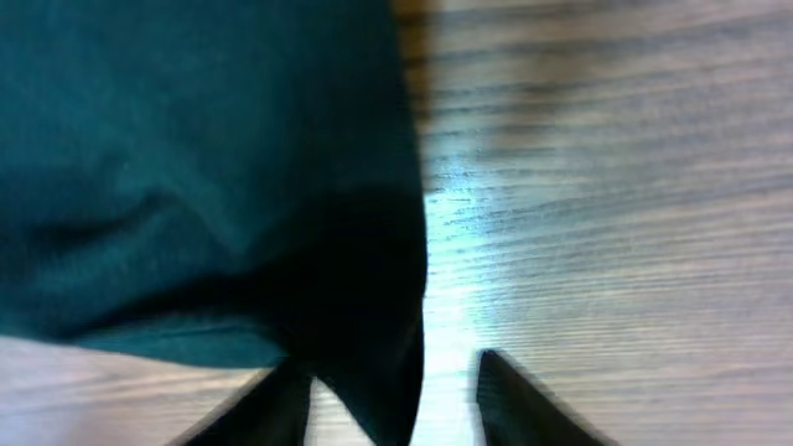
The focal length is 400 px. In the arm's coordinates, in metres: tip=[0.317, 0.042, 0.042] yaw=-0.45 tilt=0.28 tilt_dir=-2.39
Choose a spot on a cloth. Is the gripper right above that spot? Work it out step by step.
Cloth: pixel (186, 161)
Spot straight below the gripper: (408, 240)
Error right in the image ≈ -0.065 m
Error up in the image ≈ 0.026 m
Image right, in the arm's axes = (cos(yaw), sin(yaw)) = (cos(-0.45), sin(-0.45)) = (0.900, -0.435)
Image up, in the arm's axes = (-sin(yaw), cos(yaw)) = (0.435, 0.900)
Move = error right × image right + error up × image up = -0.065 × (0.900, -0.435) + 0.026 × (0.435, 0.900) = (-0.047, 0.052) m
Target = tip + move = (0.317, 0.042) + (-0.047, 0.052) = (0.270, 0.094) m
Distance to move = √((-0.047)² + 0.052²) = 0.070 m
Lined up (within 0.02 m)? 0.070 ≥ 0.02, so no
